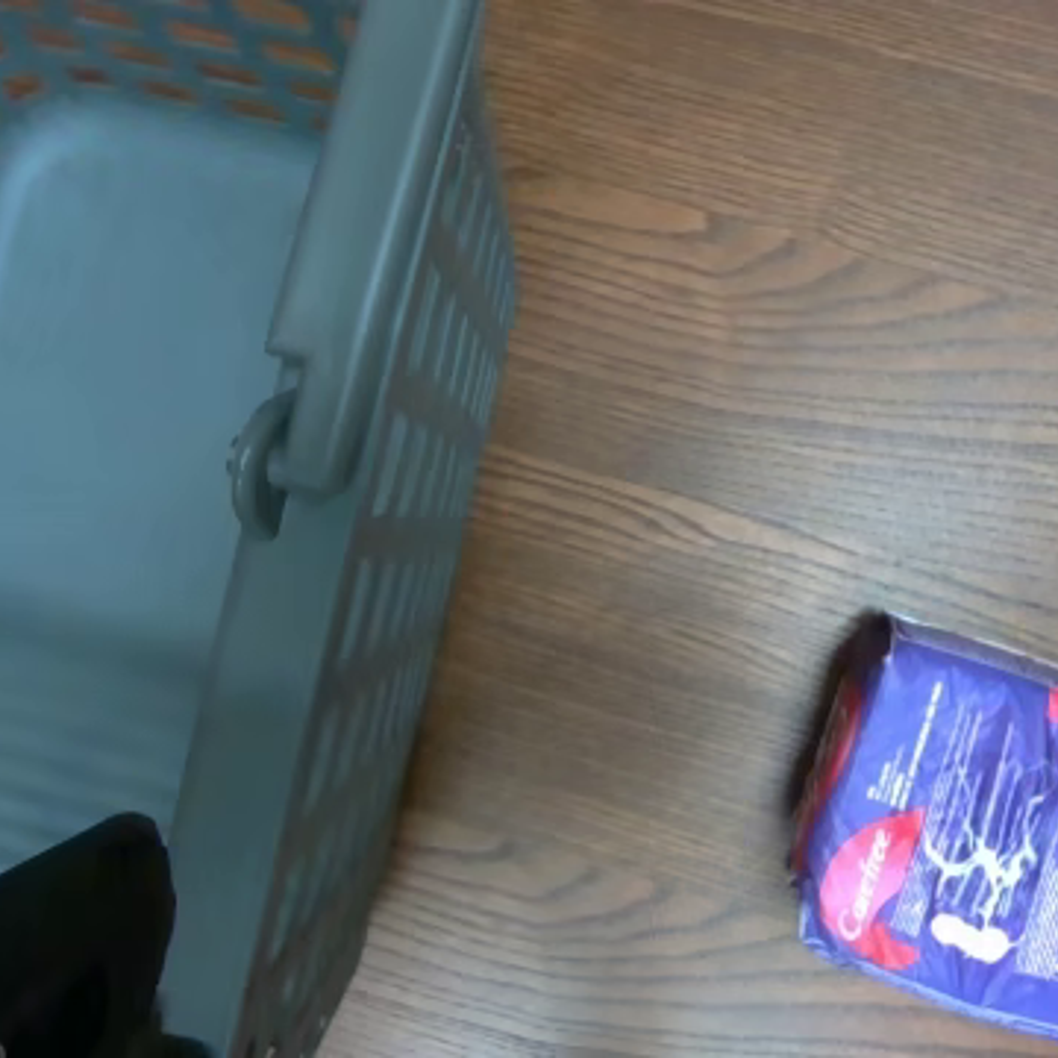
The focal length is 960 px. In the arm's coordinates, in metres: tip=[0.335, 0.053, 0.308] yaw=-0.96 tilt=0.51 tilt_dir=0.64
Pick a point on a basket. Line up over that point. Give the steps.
Basket: pixel (60, 530)
Going straight down, the gripper lands at: (659, 648)
Error right in the picture: about -0.262 m
Error up in the picture: about 0.047 m
Picture right, in the arm's axes = (cos(yaw), sin(yaw)) = (cos(-0.96), sin(-0.96)) = (0.574, -0.819)
Picture up, in the arm's axes = (-sin(yaw), cos(yaw)) = (0.819, 0.574)
Move = error right * picture right + error up * picture up = -0.262 * (0.574, -0.819) + 0.047 * (0.819, 0.574) = (-0.112, 0.242) m
Target = tip + move = (0.335, 0.053) + (-0.112, 0.242) = (0.223, 0.295) m
Distance to move = sqrt((-0.112)^2 + 0.242^2) = 0.267 m
Lined up before the move (within 0.02 m)? 0.267 >= 0.02, so no
